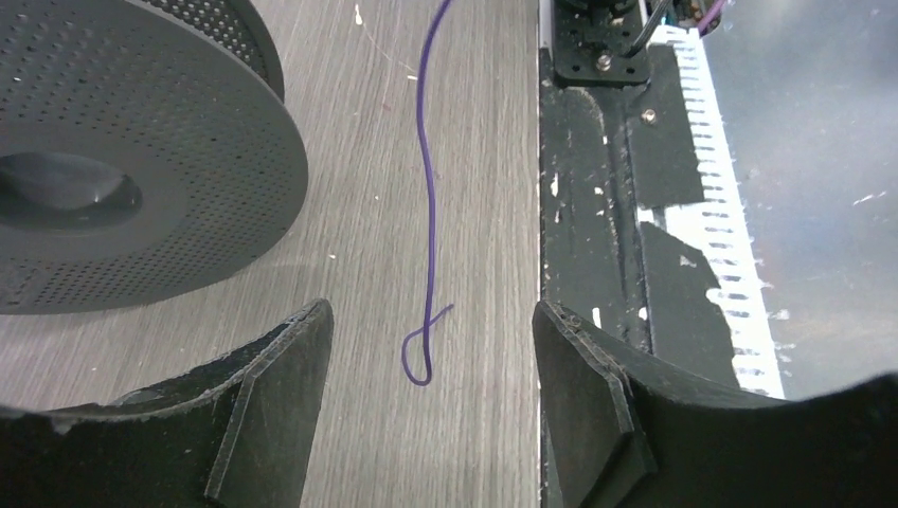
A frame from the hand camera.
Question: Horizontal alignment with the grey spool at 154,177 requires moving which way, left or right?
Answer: left

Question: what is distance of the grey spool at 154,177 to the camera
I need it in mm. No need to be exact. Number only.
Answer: 194

